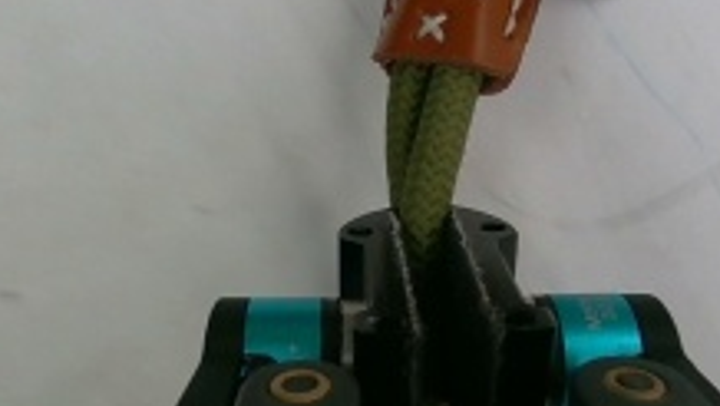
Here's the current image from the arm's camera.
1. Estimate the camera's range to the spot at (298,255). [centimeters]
13 centimeters
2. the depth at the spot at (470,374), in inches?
3 inches
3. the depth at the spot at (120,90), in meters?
0.13 meters
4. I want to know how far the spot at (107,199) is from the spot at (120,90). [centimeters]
2 centimeters
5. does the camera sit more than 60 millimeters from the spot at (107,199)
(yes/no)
Yes
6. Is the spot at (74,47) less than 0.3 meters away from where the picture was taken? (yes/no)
Yes
